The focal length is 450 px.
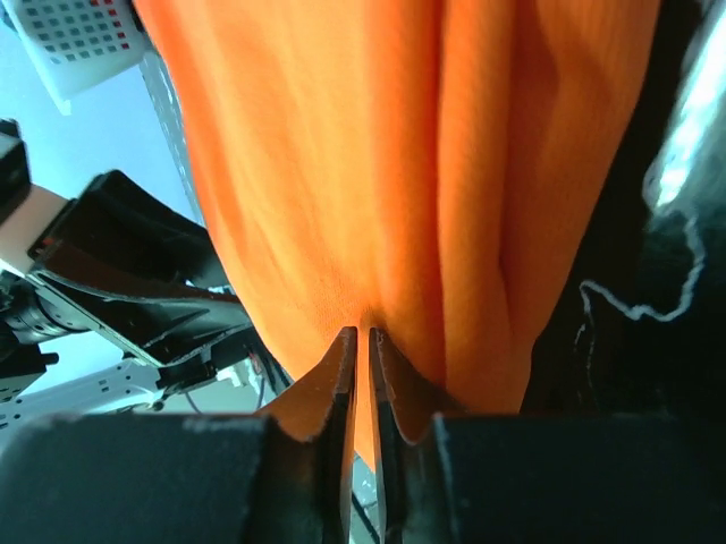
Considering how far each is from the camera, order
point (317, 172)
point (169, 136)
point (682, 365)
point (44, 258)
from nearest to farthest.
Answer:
point (682, 365) → point (317, 172) → point (44, 258) → point (169, 136)

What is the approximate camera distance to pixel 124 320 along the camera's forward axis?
0.867 ft

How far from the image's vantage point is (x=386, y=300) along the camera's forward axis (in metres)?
0.121

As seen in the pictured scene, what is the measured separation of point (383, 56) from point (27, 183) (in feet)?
0.851

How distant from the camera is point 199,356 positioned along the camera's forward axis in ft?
2.128

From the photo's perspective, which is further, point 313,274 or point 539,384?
point 313,274

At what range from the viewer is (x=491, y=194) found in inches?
3.25

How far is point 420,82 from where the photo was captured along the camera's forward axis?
0.283 feet

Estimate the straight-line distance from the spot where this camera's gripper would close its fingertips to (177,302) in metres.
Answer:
0.154

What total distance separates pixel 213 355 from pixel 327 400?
0.632 metres

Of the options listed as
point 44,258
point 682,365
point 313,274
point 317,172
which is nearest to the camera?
point 682,365

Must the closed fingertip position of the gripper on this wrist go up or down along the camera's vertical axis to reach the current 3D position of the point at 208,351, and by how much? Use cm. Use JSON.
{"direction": "down", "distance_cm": 9.3}

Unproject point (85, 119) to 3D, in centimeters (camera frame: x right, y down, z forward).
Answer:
(-44.5, -24.8, 69.3)

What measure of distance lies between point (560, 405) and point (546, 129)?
62mm

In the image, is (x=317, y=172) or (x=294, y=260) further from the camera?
(x=294, y=260)

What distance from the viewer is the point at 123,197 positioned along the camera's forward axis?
0.917 ft

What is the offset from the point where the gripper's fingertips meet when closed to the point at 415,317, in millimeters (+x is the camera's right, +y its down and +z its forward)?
(14, -9, -38)

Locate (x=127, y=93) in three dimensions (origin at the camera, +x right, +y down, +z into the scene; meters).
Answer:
(-0.382, -0.292, 0.699)

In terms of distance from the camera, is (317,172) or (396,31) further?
(317,172)

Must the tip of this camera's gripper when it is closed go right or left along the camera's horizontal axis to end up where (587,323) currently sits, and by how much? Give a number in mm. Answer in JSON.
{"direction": "right", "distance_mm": 44}

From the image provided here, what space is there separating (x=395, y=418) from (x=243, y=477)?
43mm

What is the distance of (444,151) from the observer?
8.7 centimetres

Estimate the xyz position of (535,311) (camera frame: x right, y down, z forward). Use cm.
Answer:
(3.5, 0.7, 9.1)

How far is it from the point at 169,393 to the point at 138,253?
388 millimetres

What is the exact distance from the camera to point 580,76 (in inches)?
2.50

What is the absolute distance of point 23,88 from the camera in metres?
0.638

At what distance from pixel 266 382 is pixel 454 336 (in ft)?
2.087
